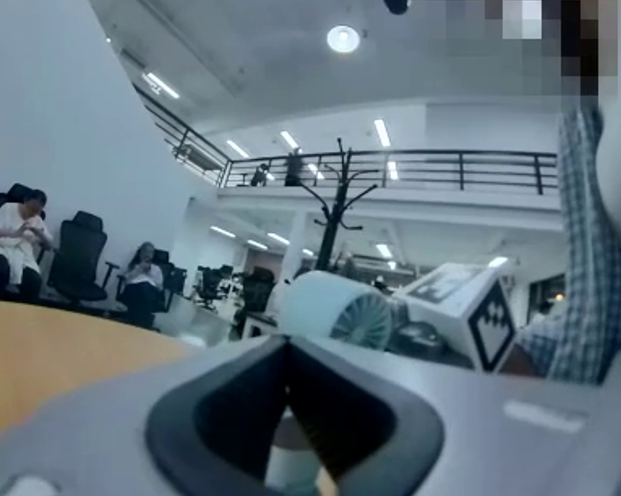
the spot at <346, 119> camera distance (m): 5.01
the spot at <273, 34> distance to camera (m): 3.46
farther one between the spot at <124, 145> and the spot at <239, 83>: spot at <239, 83>
the spot at <145, 201> depth from viewpoint (m): 2.30
